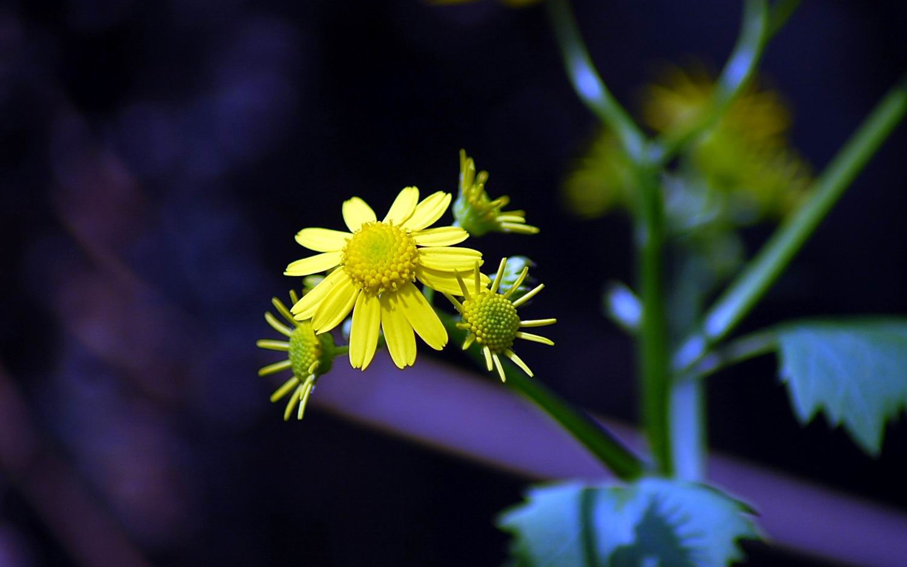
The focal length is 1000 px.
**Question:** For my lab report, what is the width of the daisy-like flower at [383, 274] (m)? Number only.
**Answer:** 0.020

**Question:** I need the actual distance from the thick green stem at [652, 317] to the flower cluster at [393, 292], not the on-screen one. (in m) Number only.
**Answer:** 0.055

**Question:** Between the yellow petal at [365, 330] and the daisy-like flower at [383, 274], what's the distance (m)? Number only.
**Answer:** 0.008

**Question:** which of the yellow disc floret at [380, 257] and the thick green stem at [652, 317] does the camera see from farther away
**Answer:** thick green stem

